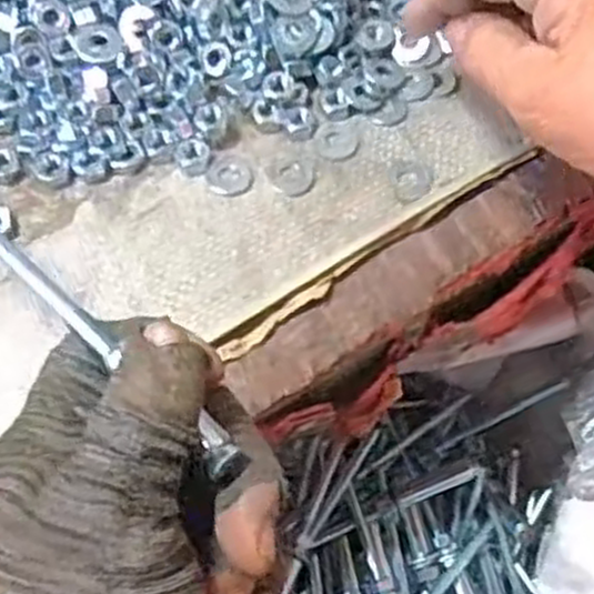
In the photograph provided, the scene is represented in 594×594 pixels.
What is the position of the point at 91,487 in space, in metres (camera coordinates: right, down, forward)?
(-0.051, 0.047, 0.219)

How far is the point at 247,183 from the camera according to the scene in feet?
1.17

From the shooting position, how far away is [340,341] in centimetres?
33.8

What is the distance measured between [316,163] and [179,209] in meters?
0.06

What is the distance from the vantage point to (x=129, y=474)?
0.725 ft

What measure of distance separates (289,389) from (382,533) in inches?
6.79

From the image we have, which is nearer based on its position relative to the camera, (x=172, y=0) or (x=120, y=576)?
(x=120, y=576)

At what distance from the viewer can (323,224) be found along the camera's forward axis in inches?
13.92

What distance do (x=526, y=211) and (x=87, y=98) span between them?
0.603 ft

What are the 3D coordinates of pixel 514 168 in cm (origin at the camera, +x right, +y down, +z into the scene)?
(8.9, -5.2, 36.0)

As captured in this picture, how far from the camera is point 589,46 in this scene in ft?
0.94

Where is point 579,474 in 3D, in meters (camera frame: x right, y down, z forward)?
(0.141, 0.089, 0.441)

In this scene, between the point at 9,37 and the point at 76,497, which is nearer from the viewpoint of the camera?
the point at 76,497

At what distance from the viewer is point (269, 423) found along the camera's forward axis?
33.2 cm

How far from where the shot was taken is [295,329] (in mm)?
338

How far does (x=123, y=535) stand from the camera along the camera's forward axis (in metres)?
0.21

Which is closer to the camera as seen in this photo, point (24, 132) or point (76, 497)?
point (76, 497)

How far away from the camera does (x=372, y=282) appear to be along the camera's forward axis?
0.35 metres

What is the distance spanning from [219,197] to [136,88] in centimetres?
5.6

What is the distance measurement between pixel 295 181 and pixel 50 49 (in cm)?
11.2

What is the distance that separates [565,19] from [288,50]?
0.12 meters
